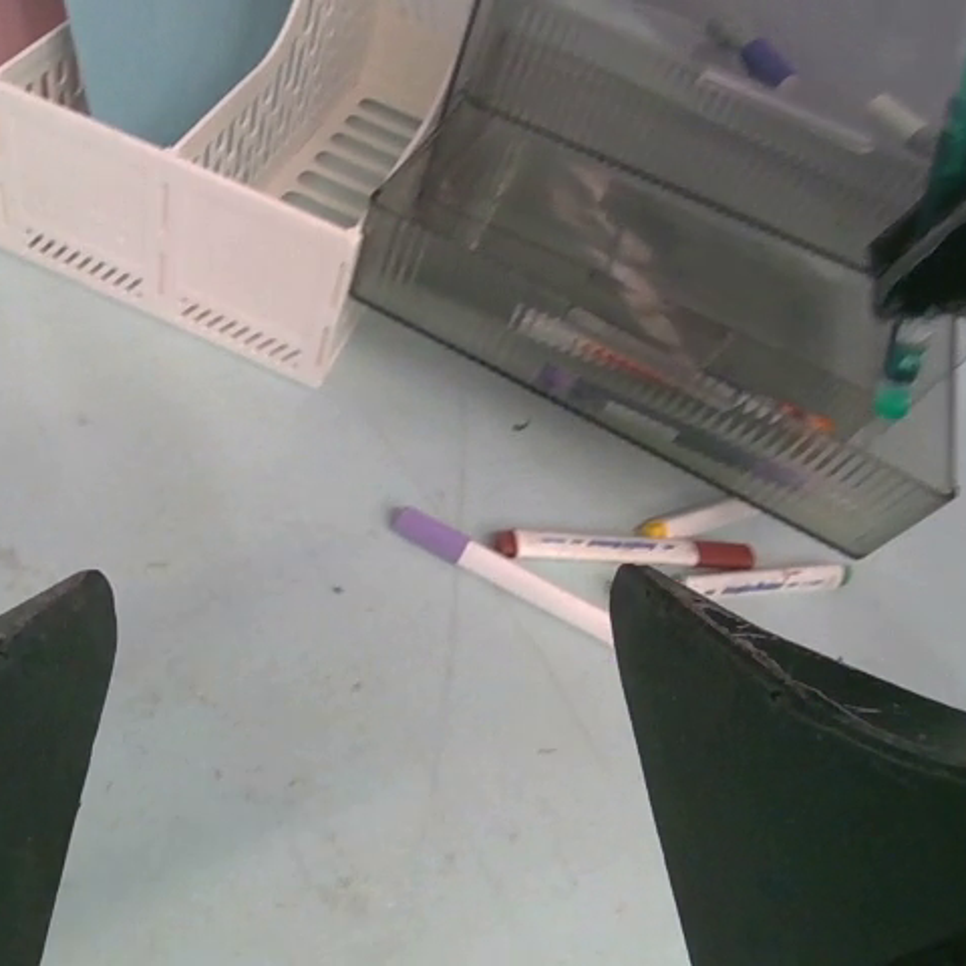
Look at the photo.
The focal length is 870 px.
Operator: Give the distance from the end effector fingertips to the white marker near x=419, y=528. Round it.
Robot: The gap is 22 centimetres.
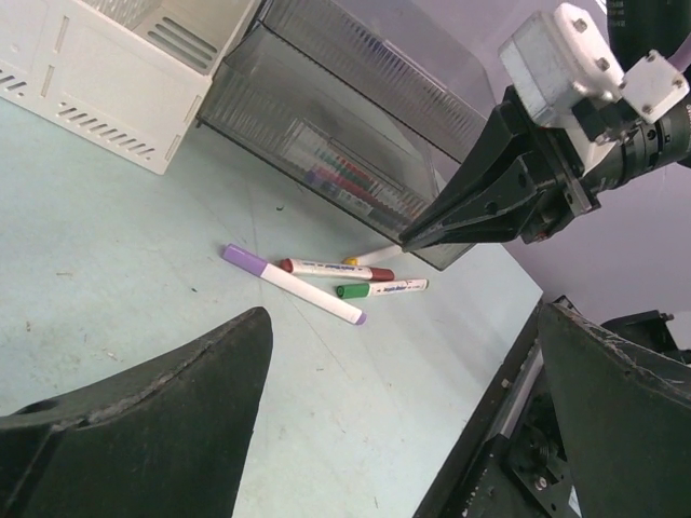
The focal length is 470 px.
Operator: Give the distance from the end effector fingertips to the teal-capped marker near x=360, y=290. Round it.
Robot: The gap is 26 centimetres.
